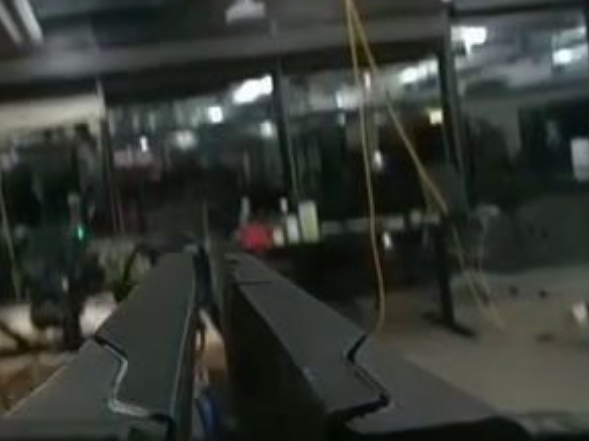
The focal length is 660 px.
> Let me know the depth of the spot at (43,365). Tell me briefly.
The estimated depth of the spot at (43,365) from the camera is 161 centimeters.
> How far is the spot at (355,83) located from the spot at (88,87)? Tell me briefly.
As the crow flies, the spot at (355,83) to the spot at (88,87) is 185 centimeters.
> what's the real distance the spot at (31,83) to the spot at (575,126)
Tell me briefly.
The estimated distance from the spot at (575,126) to the spot at (31,83) is 378 centimeters.
